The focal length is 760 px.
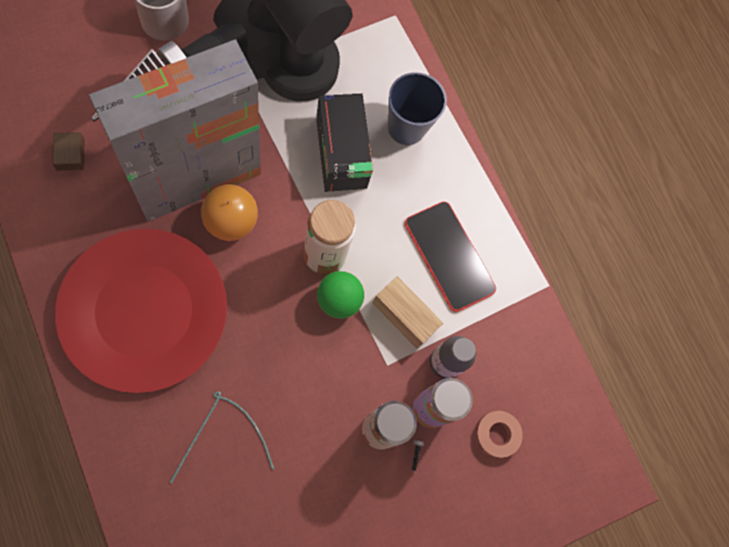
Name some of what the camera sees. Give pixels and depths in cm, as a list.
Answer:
- can (389, 425): 92.0 cm
- box (344, 142): 108.1 cm

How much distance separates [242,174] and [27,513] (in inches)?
37.29

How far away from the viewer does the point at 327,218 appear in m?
0.964

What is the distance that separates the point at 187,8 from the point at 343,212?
0.457 m

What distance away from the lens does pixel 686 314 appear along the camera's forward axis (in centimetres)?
185.0

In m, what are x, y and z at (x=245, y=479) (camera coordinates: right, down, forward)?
(-0.160, 0.276, 1.011)

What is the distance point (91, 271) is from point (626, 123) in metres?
1.461

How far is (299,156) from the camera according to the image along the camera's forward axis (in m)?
1.145

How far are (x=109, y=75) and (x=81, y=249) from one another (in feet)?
0.913

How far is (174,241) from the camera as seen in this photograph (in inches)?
42.13

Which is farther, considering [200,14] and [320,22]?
[200,14]

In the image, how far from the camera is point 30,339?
64.93 inches

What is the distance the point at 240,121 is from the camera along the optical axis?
3.078ft

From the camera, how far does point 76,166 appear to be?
1086mm

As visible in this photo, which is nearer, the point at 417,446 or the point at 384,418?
the point at 384,418

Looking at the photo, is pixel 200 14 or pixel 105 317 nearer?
pixel 105 317

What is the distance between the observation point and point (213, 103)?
0.866 metres

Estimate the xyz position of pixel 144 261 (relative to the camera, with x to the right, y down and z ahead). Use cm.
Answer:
(-31.3, -1.8, 106.8)
